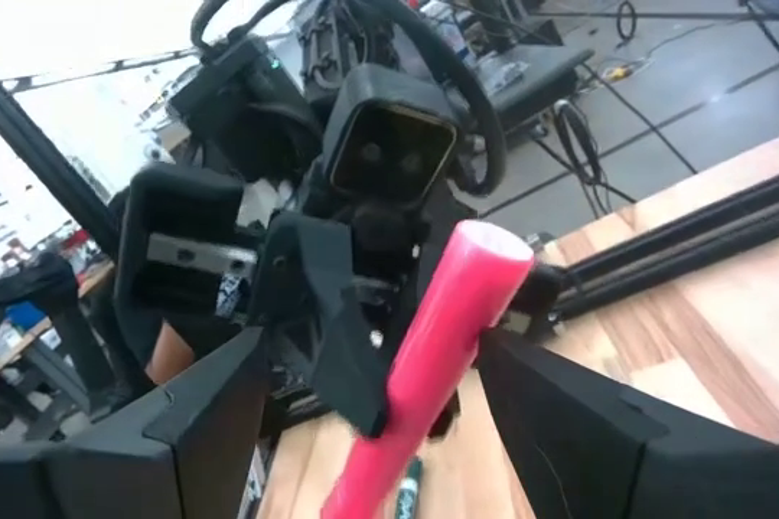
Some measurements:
right or left: gripper position relative to the teal marker located at [407, 498] in the photo?
left

The gripper stays where it is. In which sideways direction in the picture should the pink marker located at [488, 260] be moved to line up with it?
left

To be at the teal marker located at [407, 498], must the pink marker located at [488, 260] go farther from the camera or closer to it?
farther

On screen, must the teal marker located at [407, 498] move down or up to reach the pink marker located at [488, 260]?
up

